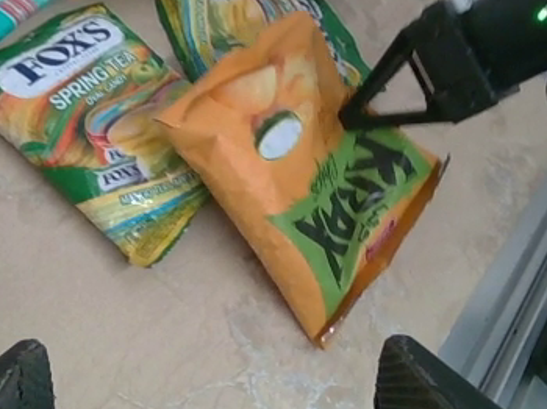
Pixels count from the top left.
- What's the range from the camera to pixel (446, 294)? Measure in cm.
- 45.8 cm
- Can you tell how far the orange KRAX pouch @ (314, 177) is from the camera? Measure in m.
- 0.386 m
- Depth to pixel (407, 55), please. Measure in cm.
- 36.8 cm
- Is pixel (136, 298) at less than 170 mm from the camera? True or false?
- false
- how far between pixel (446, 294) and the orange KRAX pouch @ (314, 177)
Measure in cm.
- 14.6 cm
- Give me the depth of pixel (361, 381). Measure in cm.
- 38.8 cm
